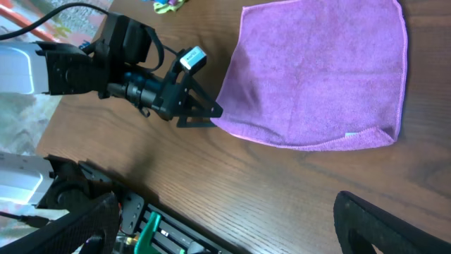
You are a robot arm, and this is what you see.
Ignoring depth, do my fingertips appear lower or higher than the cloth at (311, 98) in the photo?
Lower
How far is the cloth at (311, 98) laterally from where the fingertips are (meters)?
Right by 0.138 m
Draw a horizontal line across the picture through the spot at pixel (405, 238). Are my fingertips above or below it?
Above
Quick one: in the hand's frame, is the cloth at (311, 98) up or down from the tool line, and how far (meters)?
Down by 0.040 m
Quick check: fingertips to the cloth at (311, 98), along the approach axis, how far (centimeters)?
27.8 cm
